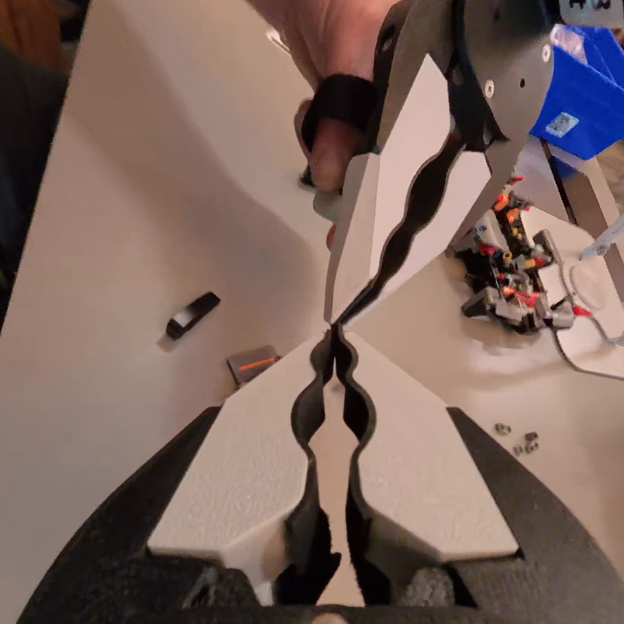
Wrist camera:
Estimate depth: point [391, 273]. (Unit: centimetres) I'd say 16.9 centimetres.
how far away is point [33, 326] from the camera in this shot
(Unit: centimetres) Approximately 20.4 centimetres.
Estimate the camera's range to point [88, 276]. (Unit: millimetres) Its depth is about 229 millimetres.
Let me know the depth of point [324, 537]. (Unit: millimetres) About 206 millimetres.
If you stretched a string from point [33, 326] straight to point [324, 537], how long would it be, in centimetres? Around 18.9 centimetres.
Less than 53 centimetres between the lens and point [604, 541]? yep
